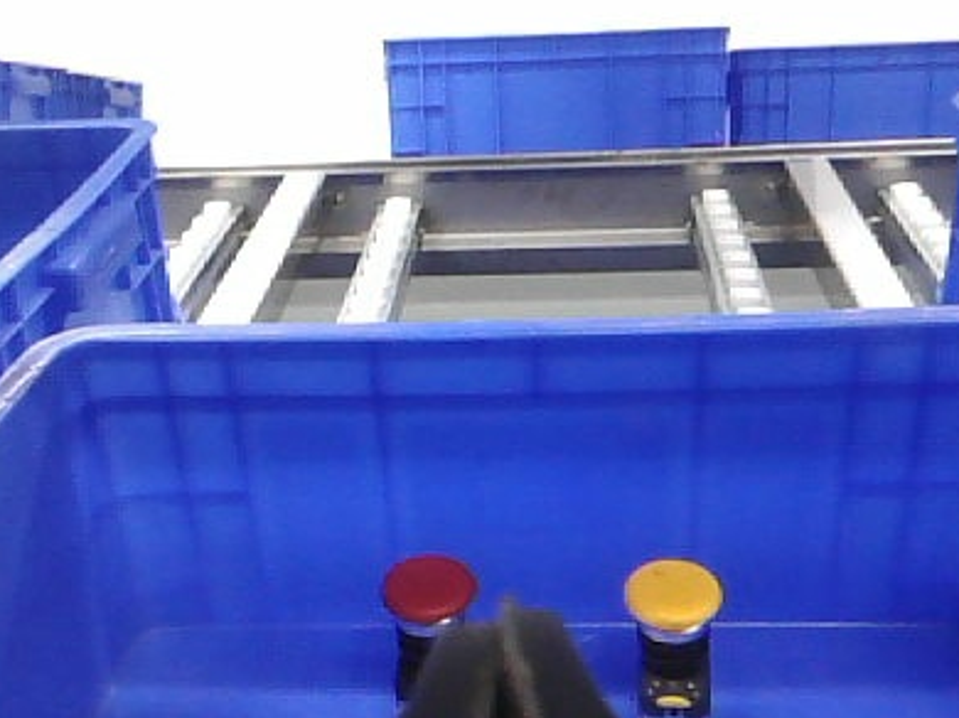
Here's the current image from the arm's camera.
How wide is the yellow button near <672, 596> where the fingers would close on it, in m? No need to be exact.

~0.04 metres

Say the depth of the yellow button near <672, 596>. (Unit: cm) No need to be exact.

~47 centimetres

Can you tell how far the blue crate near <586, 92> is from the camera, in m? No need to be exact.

~1.44 metres

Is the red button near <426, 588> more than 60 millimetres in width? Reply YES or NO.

NO

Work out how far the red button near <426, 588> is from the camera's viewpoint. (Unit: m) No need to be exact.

~0.48 metres

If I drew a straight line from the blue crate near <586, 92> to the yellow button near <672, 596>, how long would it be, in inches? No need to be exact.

~42 inches

